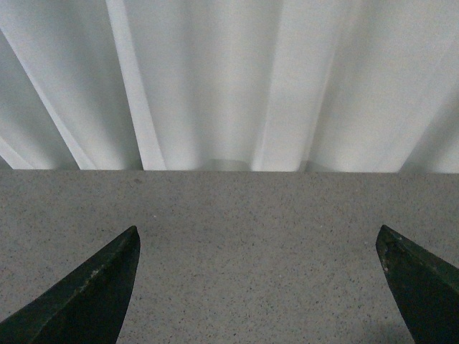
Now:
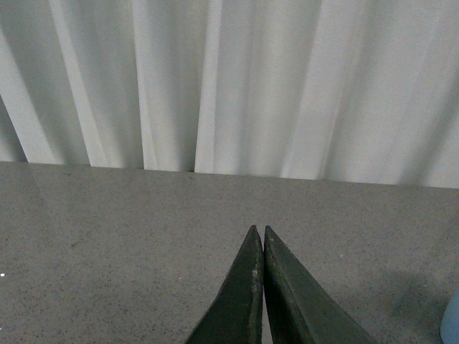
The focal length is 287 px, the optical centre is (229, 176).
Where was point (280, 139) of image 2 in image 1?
[245, 127]
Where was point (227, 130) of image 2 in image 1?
[171, 123]
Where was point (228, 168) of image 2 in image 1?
[185, 163]
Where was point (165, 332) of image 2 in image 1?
out of view
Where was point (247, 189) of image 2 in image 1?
[207, 193]
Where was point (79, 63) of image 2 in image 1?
out of view
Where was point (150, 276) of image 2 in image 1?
out of view
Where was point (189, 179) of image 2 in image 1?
[136, 181]
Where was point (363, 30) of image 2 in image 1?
out of view
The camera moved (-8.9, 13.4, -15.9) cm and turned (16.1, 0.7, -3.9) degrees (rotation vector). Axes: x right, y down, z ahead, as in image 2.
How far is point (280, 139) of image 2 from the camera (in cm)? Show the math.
Match in image 1: (245, 127)
Lens distortion: small
Without the rotation = (245, 127) rotated by (-16.1, -0.7, 3.9) degrees = (242, 209)
Parallax in y = 209 - 139 = 70 px
Pixels from centre = 209 - 176 = 33 px
Depth = (focal length * move down - pixels from centre * move ahead) / parallax = (287 * 13.4 - 33 * (-15.9)) / 70 = (3845.8 - (-524.7)) / 70 = 4370.5 / 70 = 62.4 cm
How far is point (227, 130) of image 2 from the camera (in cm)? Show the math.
Match in image 1: (171, 123)
Lens distortion: small
Without the rotation = (171, 123) rotated by (-16.1, -0.7, 3.9) degrees = (169, 200)
Parallax in y = 200 - 130 = 70 px
Pixels from centre = 200 - 176 = 24 px
Depth = (focal length * move down - pixels from centre * move ahead) / parallax = (287 * 13.4 - 24 * (-15.9)) / 70 = (3845.8 - (-381.6)) / 70 = 4227.4 / 70 = 60.4 cm
